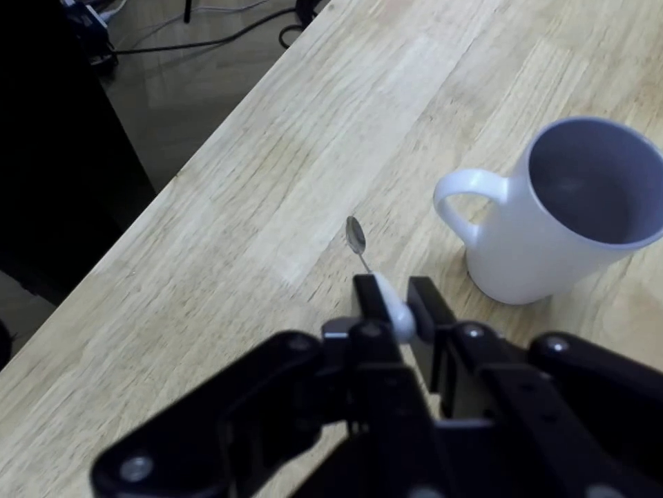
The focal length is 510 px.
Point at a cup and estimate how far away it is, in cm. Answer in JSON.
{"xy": [543, 238], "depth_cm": 27.8}
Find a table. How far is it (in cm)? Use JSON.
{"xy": [274, 228], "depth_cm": 40.1}
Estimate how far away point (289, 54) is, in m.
0.468
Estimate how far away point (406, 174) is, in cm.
42.2
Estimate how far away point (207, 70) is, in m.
1.316
